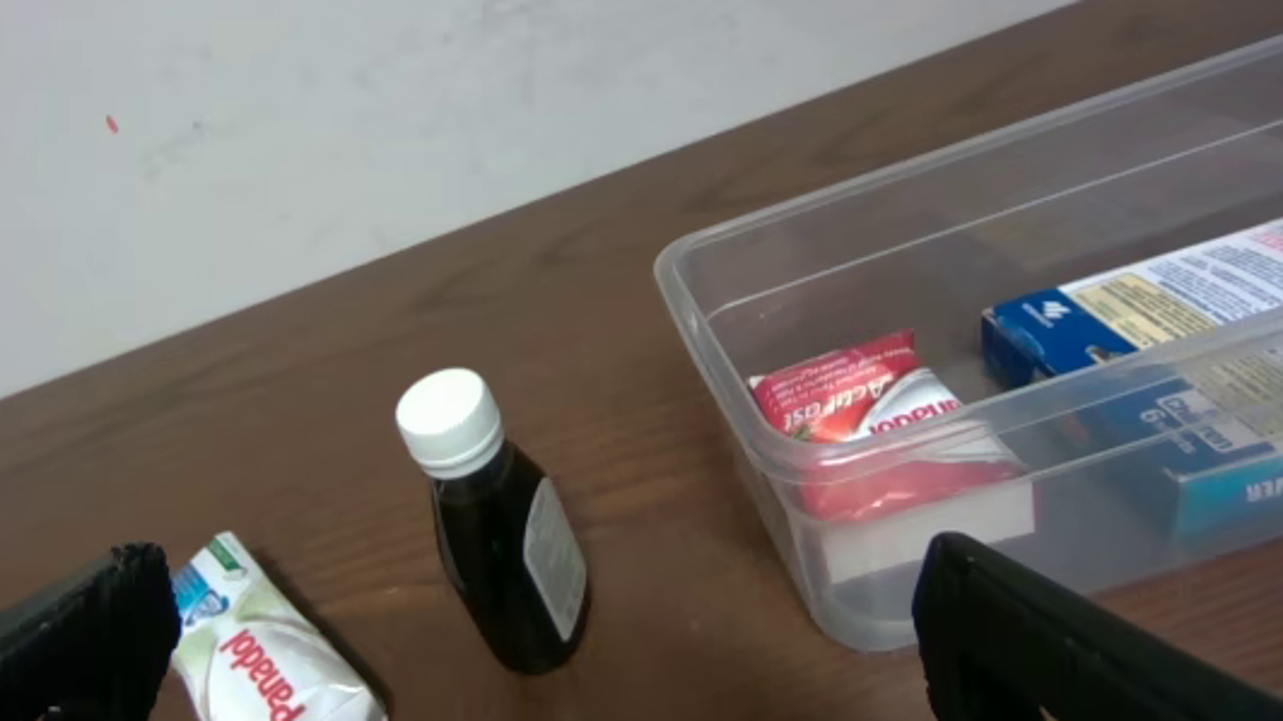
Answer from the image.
[request] Which object has the smaller footprint in reality, the white cap at x=449, y=411 or the dark bottle?
(A) the white cap
(B) the dark bottle
[reply] (A) the white cap
[request] To get to the white cap at x=449, y=411, does the white packet need to travel up or down in the frame?
(A) down
(B) up
[reply] (B) up
[request] Tell me whether the white packet needs to go down or up in the image to reach the dark bottle.
(A) down
(B) up
[reply] (B) up
